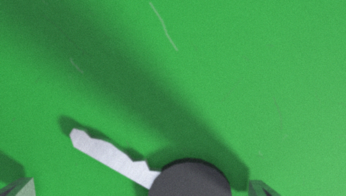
The key near (155, 179) appears at a camera distance of 10 cm.
The segment joining the point at (254, 125) and the point at (324, 91) has a length of 2 cm.
Along the camera's viewing axis, the point at (105, 123) is 10 cm out.
The point at (297, 170) and the key near (155, 179) are 5 cm apart.
